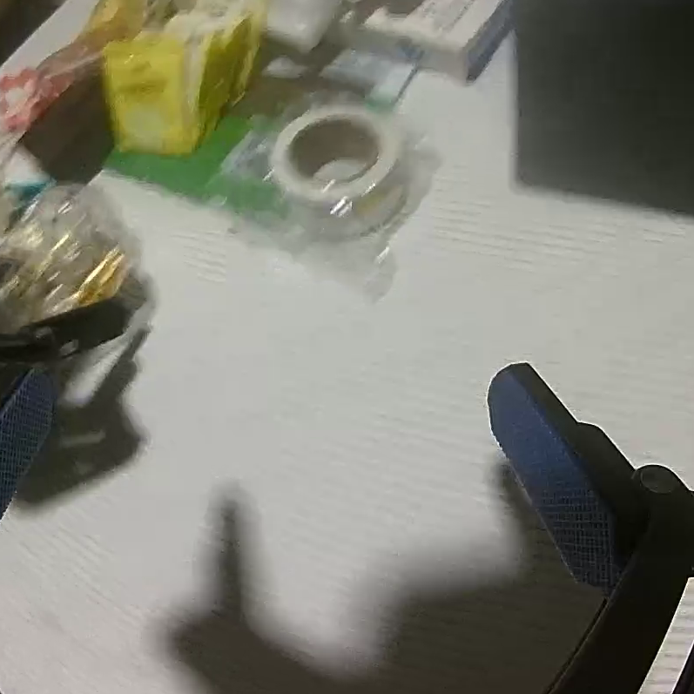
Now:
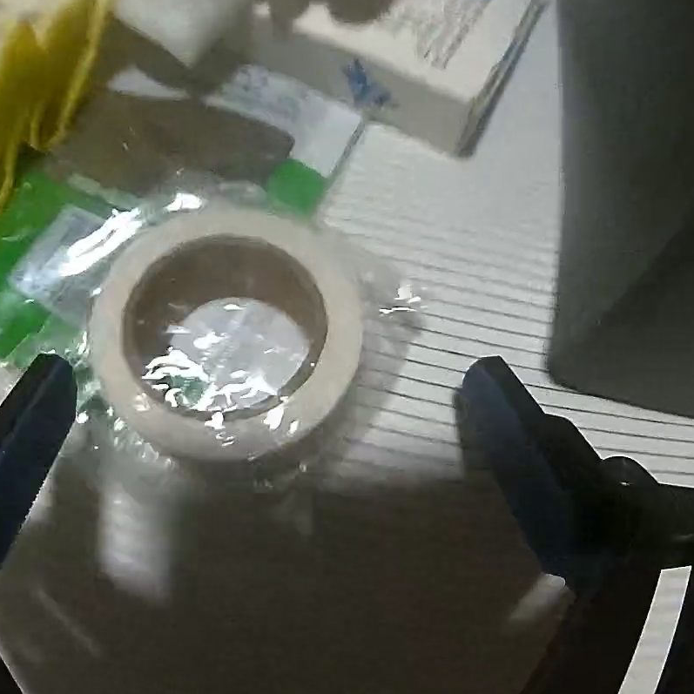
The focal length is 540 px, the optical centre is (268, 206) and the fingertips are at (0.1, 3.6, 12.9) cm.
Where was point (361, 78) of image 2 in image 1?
[408, 47]
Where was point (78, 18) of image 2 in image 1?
[245, 30]
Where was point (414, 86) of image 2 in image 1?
[434, 45]
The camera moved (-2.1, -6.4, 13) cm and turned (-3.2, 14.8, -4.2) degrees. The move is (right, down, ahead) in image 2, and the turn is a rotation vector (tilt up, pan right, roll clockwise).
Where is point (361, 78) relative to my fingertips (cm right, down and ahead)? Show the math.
Match in image 1: (408, 47)
Lens distortion: too large to triangulate
Depth ≈ 17.3 cm
Right of the camera ≈ 3.1 cm
Down from the camera ≈ -4.2 cm
Offset = (right, down, depth) − fingertips = (3.1, -4.2, 17.3) − (0.1, 3.6, 12.9) = (3.0, -7.8, 4.4) cm
Between the fingers? no
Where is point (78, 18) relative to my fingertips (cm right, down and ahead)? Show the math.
Match in image 1: (245, 30)
Lens distortion: too large to triangulate
Depth ≈ 17.1 cm
Right of the camera ≈ -6.6 cm
Down from the camera ≈ -6.5 cm
Offset = (right, down, depth) − fingertips = (-6.6, -6.5, 17.1) − (0.1, 3.6, 12.9) = (-6.7, -10.1, 4.2) cm
Between the fingers? no
